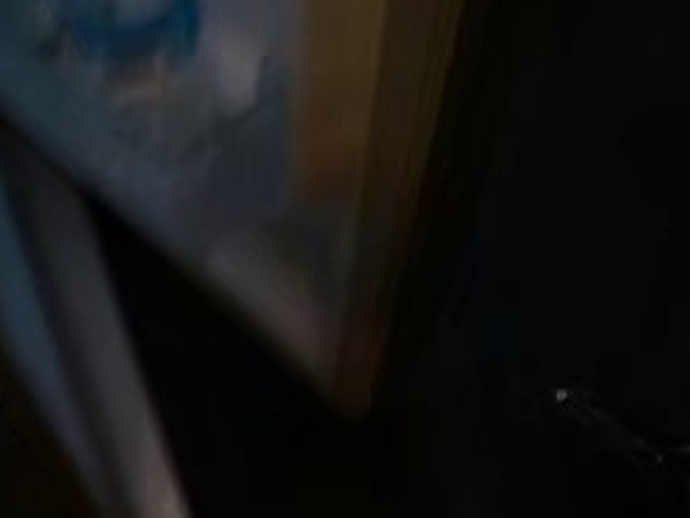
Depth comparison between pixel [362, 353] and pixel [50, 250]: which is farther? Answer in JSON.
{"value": "pixel [50, 250]"}

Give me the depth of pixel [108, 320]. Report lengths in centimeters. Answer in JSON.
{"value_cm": 77.3}

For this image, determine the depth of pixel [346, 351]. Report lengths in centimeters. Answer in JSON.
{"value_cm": 63.4}

